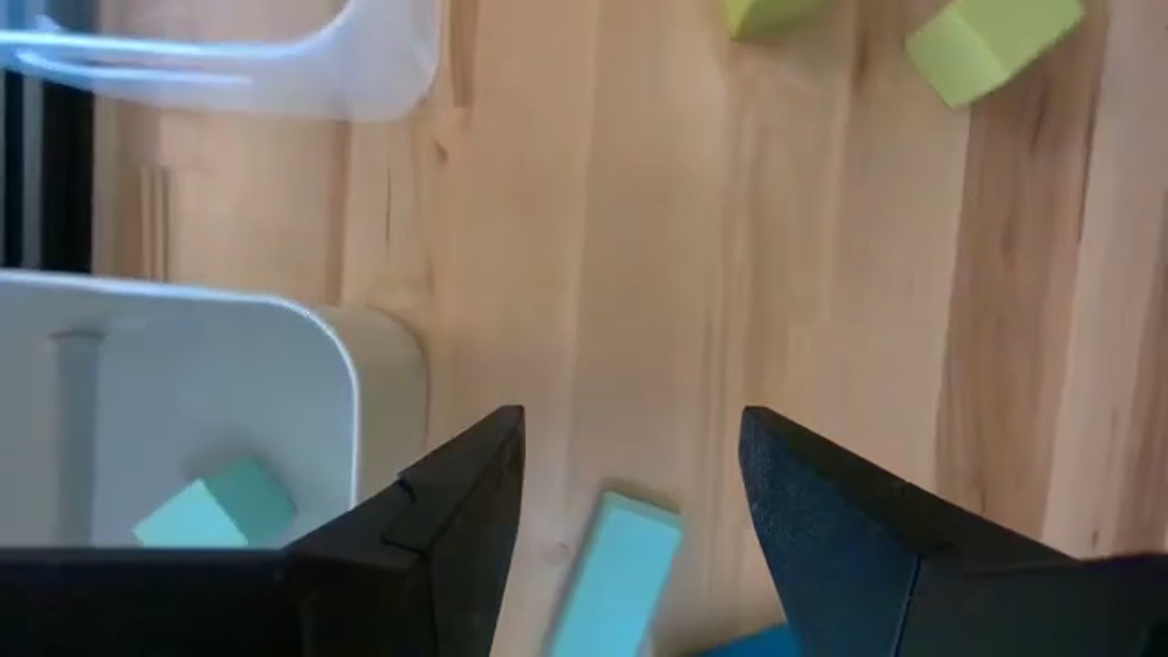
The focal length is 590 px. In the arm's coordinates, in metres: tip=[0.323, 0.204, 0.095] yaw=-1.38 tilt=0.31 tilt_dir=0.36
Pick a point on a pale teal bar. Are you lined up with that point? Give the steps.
Pale teal bar: at (617, 572)
Spot straight below the gripper: (634, 377)
Error right in the picture ~ -0.006 m
Error up in the picture ~ -0.067 m
Picture right, in the arm's axes = (cos(yaw), sin(yaw)) = (cos(-1.38), sin(-1.38)) = (0.190, -0.982)
Picture up, in the arm's axes = (-sin(yaw), cos(yaw)) = (0.982, 0.190)
Move = error right * picture right + error up * picture up = -0.006 * (0.190, -0.982) + (-0.067) * (0.982, 0.190) = (-0.067, -0.007) m
Goal = tip + move = (0.323, 0.204) + (-0.067, -0.007) = (0.256, 0.197) m
Length of the move = sqrt((-0.067)**2 + (-0.007)**2) = 0.067 m
Lined up (within 0.02 m)? 0.067 >= 0.02, so no
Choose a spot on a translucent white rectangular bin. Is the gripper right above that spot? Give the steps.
Translucent white rectangular bin: at (199, 391)
Spot straight below the gripper: (634, 377)
Error right in the picture ~ -0.158 m
Error up in the picture ~ -0.005 m
Picture right, in the arm's axes = (cos(yaw), sin(yaw)) = (cos(-1.38), sin(-1.38)) = (0.190, -0.982)
Picture up, in the arm's axes = (-sin(yaw), cos(yaw)) = (0.982, 0.190)
Move = error right * picture right + error up * picture up = -0.158 * (0.190, -0.982) + (-0.005) * (0.982, 0.190) = (-0.035, 0.154) m
Goal = tip + move = (0.323, 0.204) + (-0.035, 0.154) = (0.288, 0.358) m
Length of the move = sqrt((-0.035)**2 + 0.154**2) = 0.158 m
Lined up (within 0.02 m)? 0.158 >= 0.02, so no
